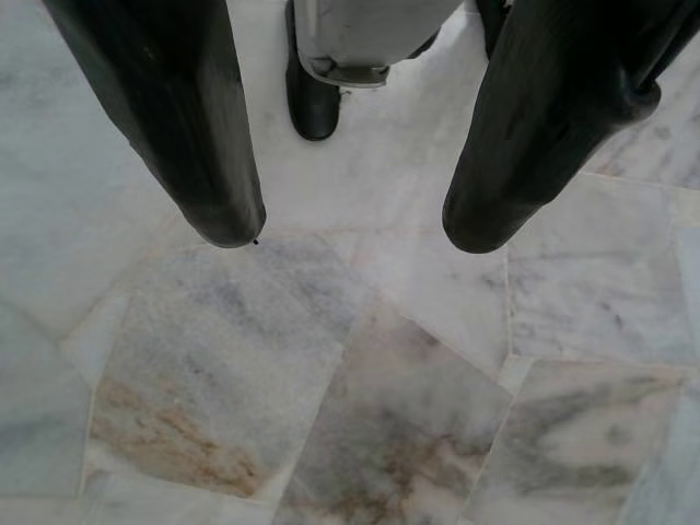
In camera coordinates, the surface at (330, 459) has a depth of 0.69 metres.
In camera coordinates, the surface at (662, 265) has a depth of 0.75 metres.
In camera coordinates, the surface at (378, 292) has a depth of 0.66 metres.
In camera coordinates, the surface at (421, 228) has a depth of 0.66 metres.
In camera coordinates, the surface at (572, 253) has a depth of 0.71 metres.
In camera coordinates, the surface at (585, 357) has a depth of 0.75 metres.
